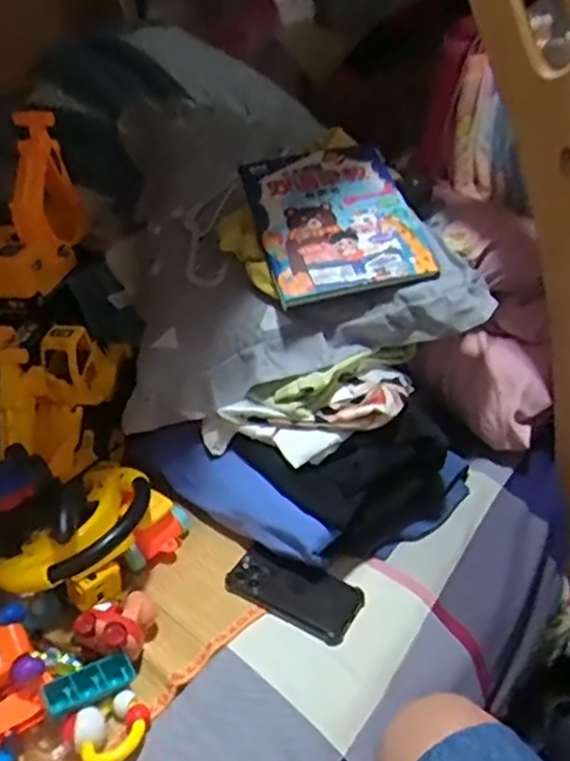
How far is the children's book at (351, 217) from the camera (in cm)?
85.7
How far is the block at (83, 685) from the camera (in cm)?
66.0
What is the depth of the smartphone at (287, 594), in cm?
75.1
